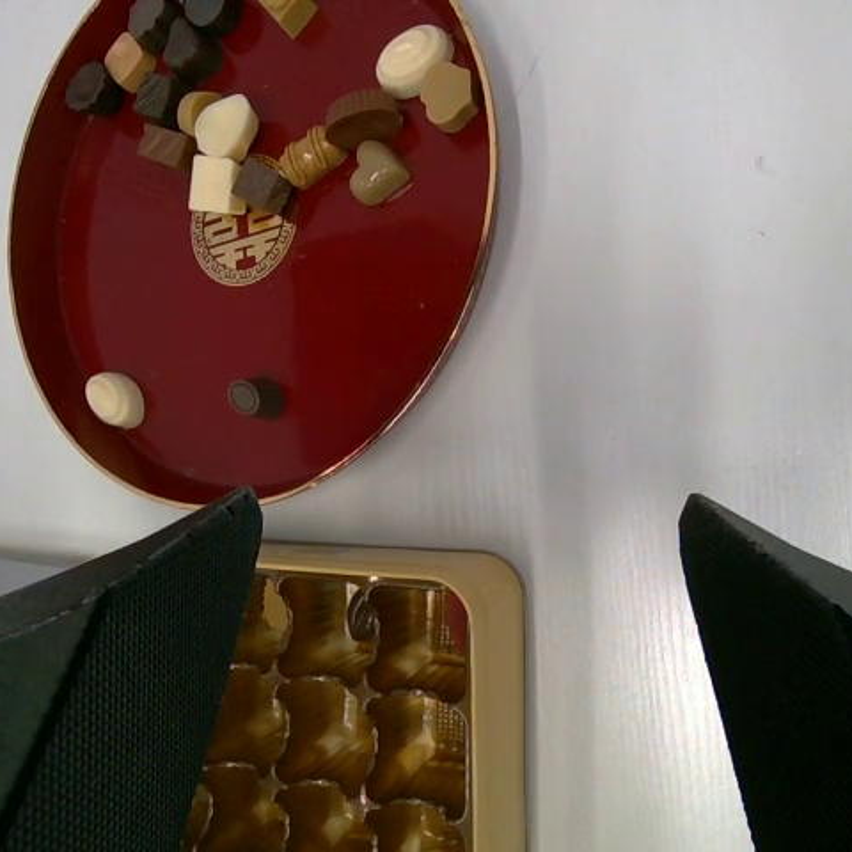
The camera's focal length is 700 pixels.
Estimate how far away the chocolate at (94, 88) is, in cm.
39.6
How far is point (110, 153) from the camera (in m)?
0.41
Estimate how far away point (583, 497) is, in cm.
29.6
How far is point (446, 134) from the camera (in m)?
0.32
